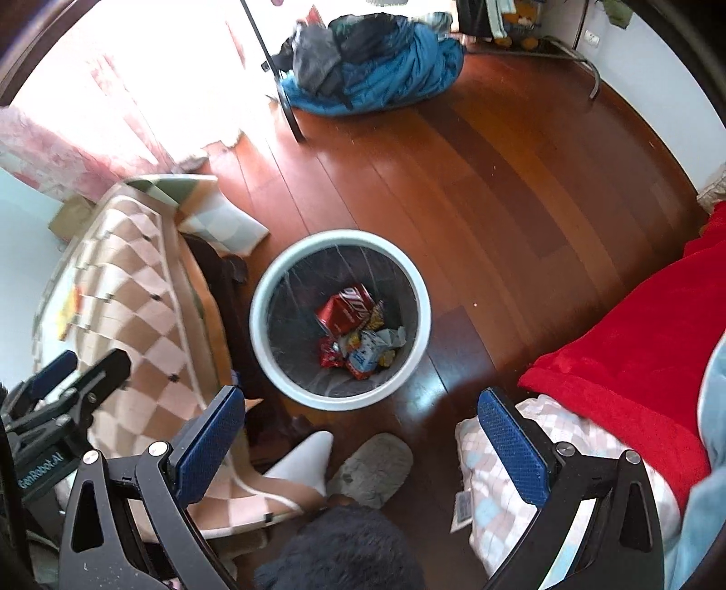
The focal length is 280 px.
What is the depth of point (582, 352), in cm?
35.8
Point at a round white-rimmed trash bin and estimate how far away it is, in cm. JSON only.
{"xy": [323, 263], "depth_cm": 44.1}
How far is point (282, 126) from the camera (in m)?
0.832
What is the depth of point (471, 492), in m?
0.228
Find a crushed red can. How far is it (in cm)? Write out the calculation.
Location: (349, 308)
Edge pixels: (322, 326), (370, 295)
Size in the image = sqrt((370 - 322)**2 + (326 - 295)**2) = 57 px
Physical size ~ 10.4 cm
Depth = focal length * physical size / size in the image = 280 * 10.4 / 57 = 51.1 cm
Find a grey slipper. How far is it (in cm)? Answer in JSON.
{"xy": [376, 469], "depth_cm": 49.7}
